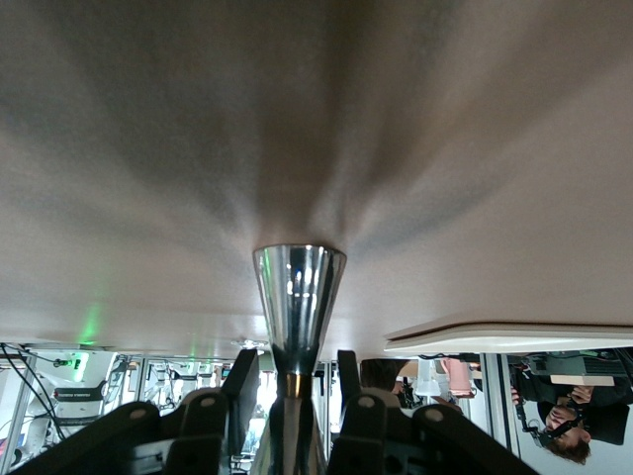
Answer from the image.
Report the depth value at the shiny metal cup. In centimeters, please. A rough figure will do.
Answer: 15 cm, roughly.
